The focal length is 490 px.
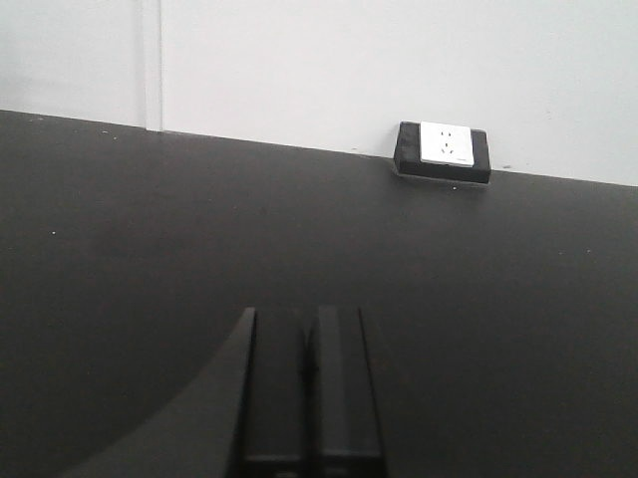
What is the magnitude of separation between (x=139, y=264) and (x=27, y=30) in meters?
0.581

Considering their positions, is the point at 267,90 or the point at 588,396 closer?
the point at 588,396

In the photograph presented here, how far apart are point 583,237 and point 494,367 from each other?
0.345 m

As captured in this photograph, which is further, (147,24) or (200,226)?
(147,24)

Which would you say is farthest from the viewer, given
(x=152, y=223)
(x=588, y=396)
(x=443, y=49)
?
(x=443, y=49)

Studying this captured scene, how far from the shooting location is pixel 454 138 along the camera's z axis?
2.673ft

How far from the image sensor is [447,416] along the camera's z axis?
329mm

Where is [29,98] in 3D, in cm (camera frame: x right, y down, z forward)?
(-47.8, -20.9, 86.3)

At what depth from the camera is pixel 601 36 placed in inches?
30.23

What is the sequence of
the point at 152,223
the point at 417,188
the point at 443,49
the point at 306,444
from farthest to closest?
the point at 443,49, the point at 417,188, the point at 152,223, the point at 306,444

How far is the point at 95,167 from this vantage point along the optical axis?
2.206 feet

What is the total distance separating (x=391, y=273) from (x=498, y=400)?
0.173 metres

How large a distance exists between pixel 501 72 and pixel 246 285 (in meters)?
0.594

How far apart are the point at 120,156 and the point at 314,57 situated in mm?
345

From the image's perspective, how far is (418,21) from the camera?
2.543 feet

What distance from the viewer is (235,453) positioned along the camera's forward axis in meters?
0.070

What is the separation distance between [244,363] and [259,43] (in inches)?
30.59

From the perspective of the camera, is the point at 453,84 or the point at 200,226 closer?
the point at 200,226

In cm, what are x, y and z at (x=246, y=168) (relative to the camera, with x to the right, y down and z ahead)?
(-8.7, -7.4, 73.7)

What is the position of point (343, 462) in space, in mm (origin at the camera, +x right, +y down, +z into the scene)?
(6, 37, 75)

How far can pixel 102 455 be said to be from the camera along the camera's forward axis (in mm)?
67

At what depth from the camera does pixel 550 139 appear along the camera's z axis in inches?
33.36

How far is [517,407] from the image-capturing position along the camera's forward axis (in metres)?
0.343
